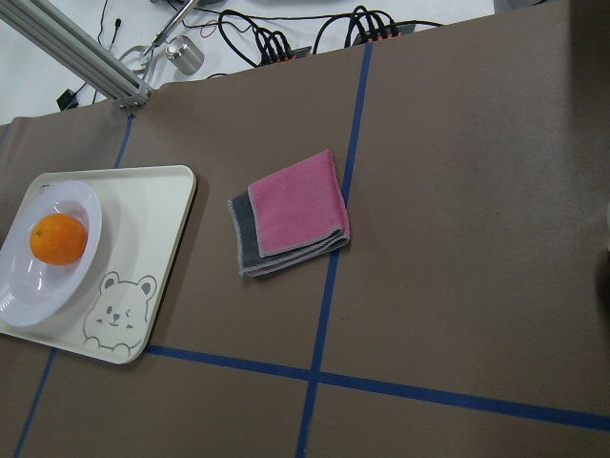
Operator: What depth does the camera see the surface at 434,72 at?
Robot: 47.9 cm
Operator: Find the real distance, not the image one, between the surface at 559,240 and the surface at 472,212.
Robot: 7.4 cm
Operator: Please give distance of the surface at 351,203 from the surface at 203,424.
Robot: 27.2 cm
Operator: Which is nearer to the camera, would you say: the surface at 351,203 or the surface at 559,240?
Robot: the surface at 559,240
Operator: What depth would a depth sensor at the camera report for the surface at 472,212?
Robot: 40.4 cm
